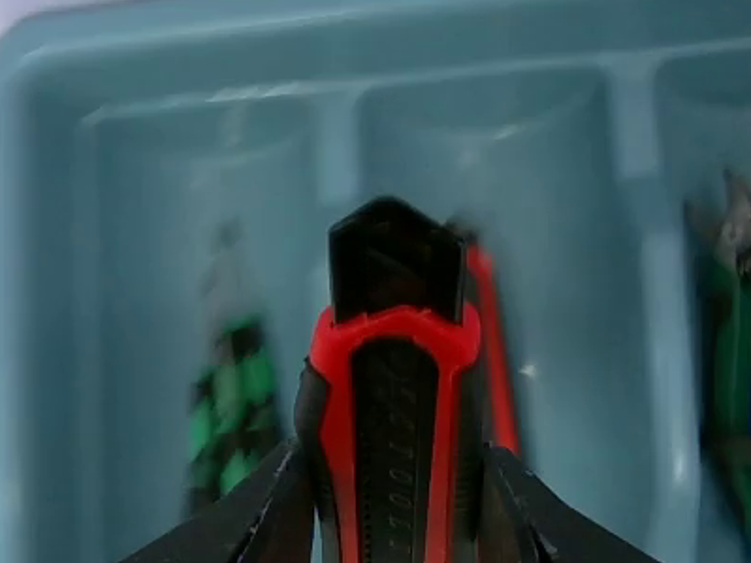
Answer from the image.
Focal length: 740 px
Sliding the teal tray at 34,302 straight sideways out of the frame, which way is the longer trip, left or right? right
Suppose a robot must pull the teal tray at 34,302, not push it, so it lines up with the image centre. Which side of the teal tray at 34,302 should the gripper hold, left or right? right
